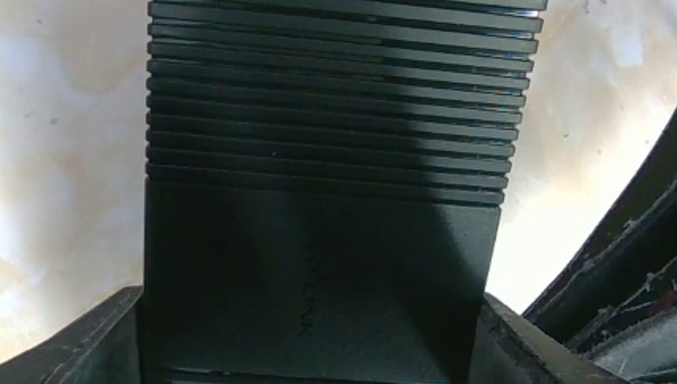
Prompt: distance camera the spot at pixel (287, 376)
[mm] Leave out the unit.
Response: 133

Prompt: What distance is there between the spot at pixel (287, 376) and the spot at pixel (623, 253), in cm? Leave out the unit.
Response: 7

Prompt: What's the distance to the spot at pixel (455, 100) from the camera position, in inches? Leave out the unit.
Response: 5

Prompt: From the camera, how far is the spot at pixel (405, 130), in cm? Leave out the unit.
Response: 12

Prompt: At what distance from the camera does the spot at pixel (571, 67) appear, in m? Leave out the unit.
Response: 0.23

